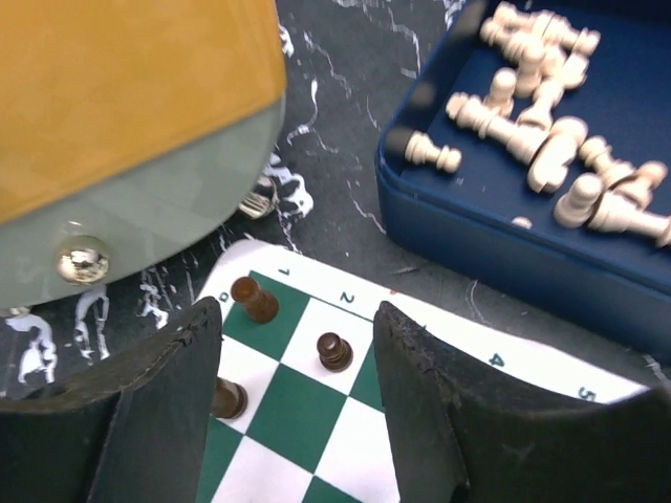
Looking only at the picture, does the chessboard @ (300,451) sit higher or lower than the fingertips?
lower

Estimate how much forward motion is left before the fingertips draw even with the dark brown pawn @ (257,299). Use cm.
3.8

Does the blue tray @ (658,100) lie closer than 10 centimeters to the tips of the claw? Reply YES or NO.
NO

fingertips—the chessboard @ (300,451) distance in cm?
8.8

